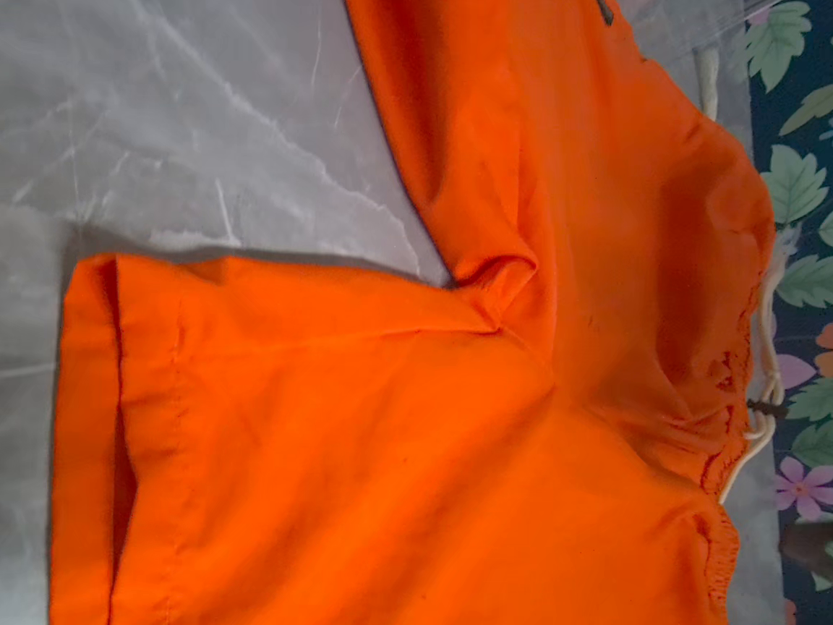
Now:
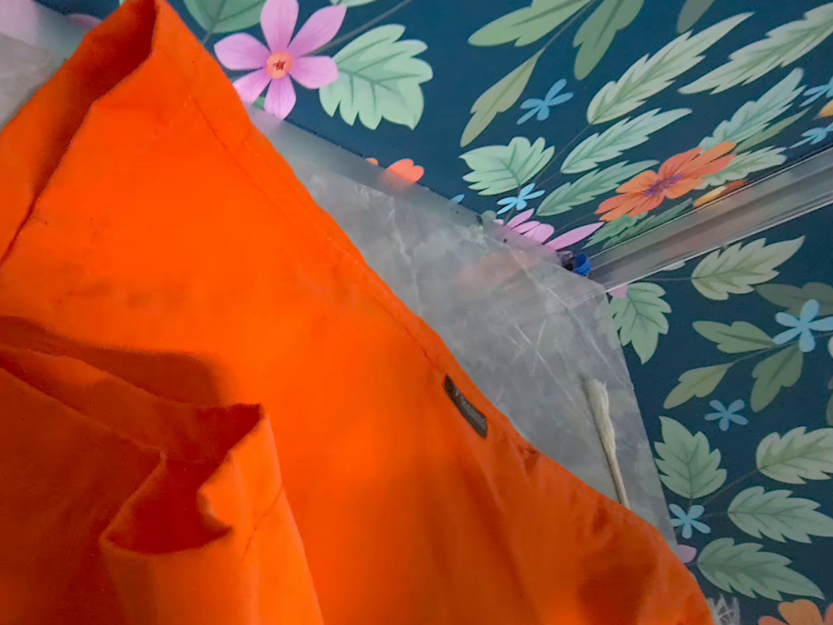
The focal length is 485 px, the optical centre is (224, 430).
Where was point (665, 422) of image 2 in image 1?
[777, 150]
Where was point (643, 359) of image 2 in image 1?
[769, 87]
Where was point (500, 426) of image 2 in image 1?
[623, 27]
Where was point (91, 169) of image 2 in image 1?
out of view
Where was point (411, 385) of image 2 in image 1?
out of view
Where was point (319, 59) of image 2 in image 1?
out of view
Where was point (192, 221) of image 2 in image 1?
out of view
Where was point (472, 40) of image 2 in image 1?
out of view
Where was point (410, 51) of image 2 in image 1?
out of view
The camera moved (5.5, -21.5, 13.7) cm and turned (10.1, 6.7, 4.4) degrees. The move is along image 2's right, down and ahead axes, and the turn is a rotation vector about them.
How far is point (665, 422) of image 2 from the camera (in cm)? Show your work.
Match in image 1: (777, 150)
Lens distortion: small, but non-square pixels can throw off triangulation
Depth by eye ≈ 49.7 cm
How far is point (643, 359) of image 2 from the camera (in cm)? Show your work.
Match in image 1: (769, 87)
Lens distortion: small, but non-square pixels can throw off triangulation
Depth by eye ≈ 50.9 cm
